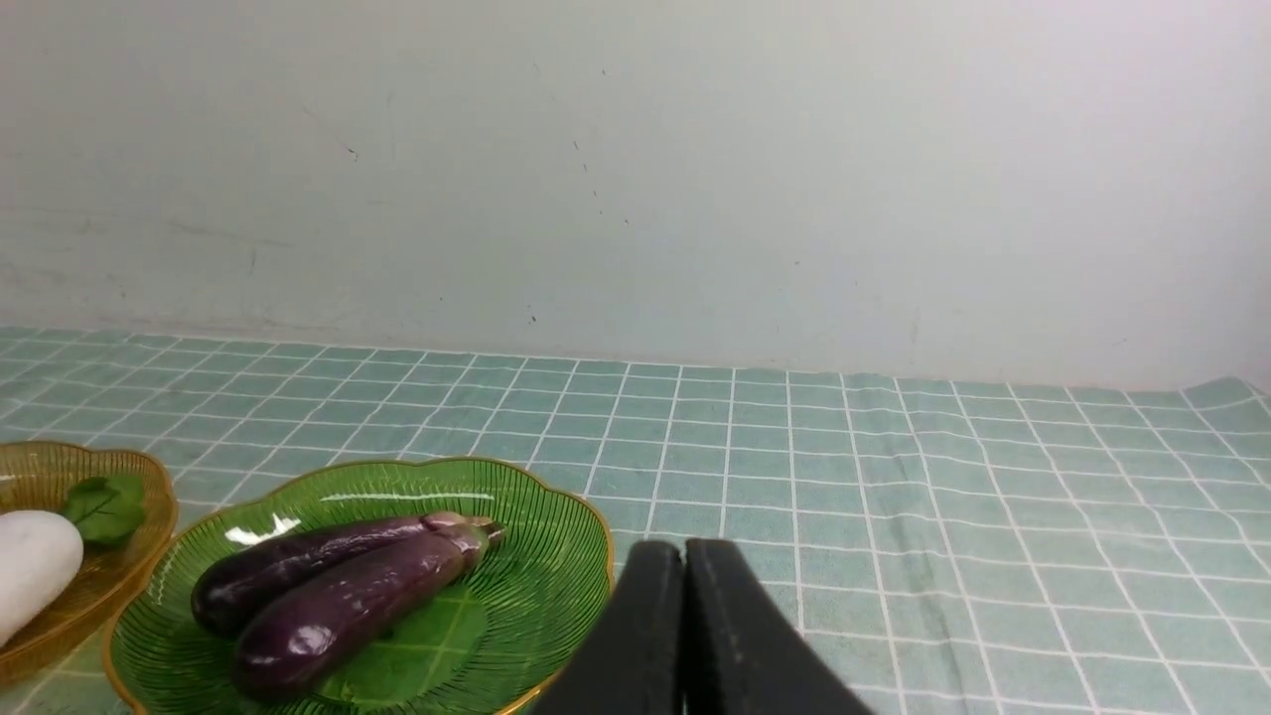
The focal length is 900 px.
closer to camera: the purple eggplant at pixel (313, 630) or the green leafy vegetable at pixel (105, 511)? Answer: the purple eggplant
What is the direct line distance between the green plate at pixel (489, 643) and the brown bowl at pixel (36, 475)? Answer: 13.2 inches
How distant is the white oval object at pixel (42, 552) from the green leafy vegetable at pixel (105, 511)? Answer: 2.3 inches
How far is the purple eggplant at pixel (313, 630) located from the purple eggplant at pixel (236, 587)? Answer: 2.5 inches
